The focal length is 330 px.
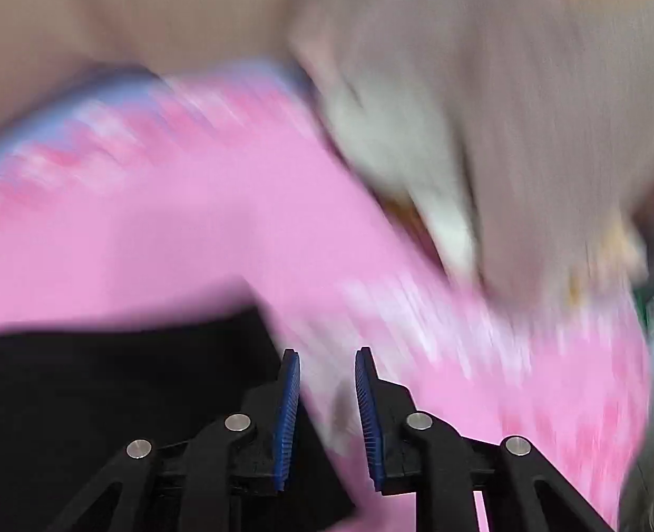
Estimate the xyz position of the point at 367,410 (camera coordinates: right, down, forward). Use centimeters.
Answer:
(1.2, 4.2, 8.9)

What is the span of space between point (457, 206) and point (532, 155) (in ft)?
0.247

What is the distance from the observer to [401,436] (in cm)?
7.6

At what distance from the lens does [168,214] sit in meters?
0.231

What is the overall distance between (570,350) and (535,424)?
0.089m

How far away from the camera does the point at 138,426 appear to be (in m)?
0.130

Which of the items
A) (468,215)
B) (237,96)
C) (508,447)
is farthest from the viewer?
(237,96)

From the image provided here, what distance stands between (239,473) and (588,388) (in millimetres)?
283

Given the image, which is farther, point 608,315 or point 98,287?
point 608,315

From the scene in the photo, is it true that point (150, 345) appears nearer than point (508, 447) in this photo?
No

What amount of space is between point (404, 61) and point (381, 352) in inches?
8.52

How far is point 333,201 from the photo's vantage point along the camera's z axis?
246 mm

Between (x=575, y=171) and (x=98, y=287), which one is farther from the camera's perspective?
(x=98, y=287)

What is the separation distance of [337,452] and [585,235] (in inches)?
7.97

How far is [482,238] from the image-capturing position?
23.7 cm

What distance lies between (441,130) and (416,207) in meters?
0.067

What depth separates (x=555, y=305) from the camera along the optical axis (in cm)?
20.8

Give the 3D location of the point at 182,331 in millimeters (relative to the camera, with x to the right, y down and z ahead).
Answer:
(-81, 36, 169)

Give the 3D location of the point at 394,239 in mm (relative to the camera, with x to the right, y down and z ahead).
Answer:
(47, -18, 226)

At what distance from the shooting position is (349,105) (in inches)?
10.42

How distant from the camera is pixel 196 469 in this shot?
0.194ft

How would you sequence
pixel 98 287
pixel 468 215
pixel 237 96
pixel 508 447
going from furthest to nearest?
pixel 237 96, pixel 468 215, pixel 98 287, pixel 508 447

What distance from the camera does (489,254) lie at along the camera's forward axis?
235 mm
